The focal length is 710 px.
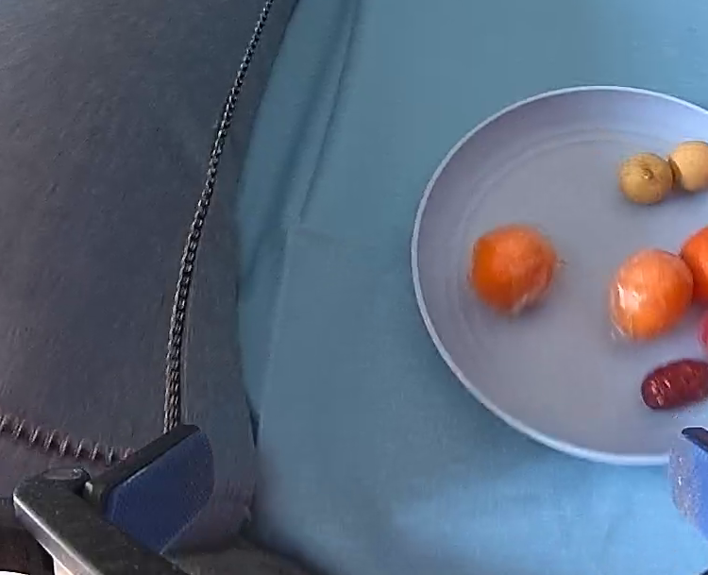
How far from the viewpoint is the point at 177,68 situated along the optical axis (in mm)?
306

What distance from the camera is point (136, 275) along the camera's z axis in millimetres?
272

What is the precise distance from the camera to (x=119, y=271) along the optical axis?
26.1 cm

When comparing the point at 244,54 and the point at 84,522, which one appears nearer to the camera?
the point at 84,522

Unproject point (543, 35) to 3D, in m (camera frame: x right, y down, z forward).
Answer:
(0.111, -0.152, 0.392)

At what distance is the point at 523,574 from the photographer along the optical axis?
0.883 feet

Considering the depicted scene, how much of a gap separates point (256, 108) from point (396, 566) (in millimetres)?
255

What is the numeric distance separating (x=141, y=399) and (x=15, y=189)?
0.090 m

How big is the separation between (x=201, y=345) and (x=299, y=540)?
0.302 ft

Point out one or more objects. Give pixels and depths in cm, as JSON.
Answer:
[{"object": "pale blue plate", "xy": [533, 162], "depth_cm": 33.9}, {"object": "dark red date", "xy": [677, 384], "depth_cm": 27.1}]

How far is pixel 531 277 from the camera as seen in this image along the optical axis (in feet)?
0.961

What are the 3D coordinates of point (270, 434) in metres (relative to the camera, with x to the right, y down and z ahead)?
(-0.036, 0.062, 0.294)

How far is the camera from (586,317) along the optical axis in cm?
30.4

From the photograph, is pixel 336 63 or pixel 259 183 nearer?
pixel 259 183

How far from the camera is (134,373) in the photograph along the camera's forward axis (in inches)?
10.17

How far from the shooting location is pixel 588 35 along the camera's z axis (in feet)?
1.276

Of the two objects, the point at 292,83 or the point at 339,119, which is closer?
the point at 339,119

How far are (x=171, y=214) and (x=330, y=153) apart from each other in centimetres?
10.2
